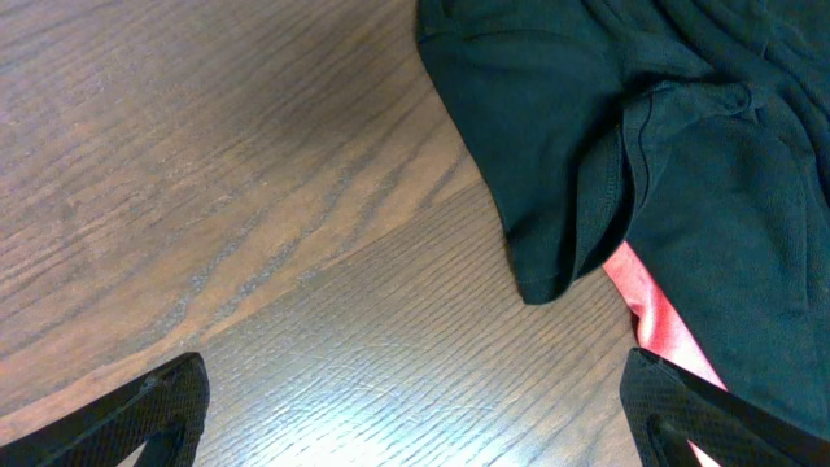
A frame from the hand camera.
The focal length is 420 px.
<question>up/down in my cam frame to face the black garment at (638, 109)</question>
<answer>up</answer>
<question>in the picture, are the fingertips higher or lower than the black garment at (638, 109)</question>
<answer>lower</answer>
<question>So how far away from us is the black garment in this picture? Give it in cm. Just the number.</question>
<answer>23.6</answer>
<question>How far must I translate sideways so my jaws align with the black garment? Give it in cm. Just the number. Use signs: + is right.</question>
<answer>+12.7</answer>
